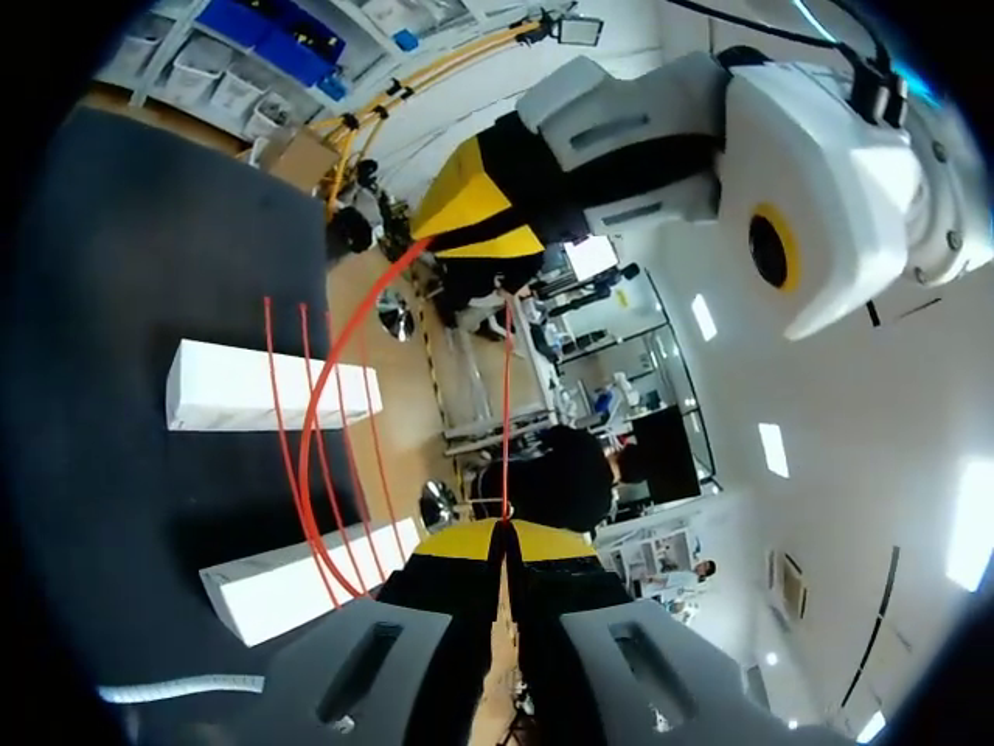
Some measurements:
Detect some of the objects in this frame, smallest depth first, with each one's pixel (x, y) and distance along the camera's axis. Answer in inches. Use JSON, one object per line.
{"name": "cardboard box", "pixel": [298, 157], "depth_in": 36.2}
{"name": "black monitor", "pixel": [673, 476], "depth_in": 72.6}

